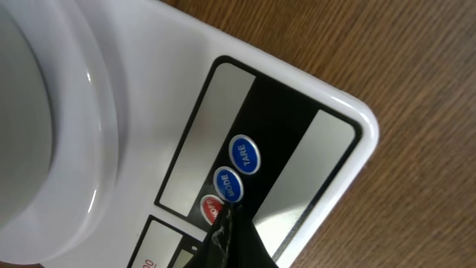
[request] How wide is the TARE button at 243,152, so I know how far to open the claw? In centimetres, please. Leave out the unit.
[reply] 1.1
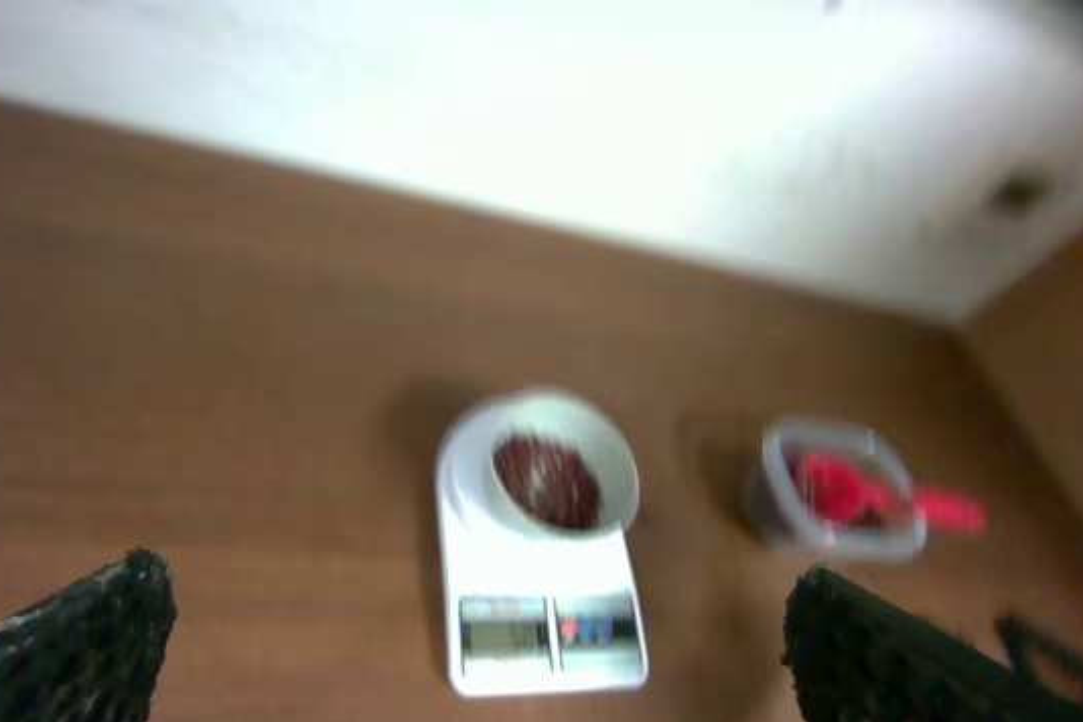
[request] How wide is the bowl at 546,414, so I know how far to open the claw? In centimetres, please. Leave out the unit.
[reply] 12.0
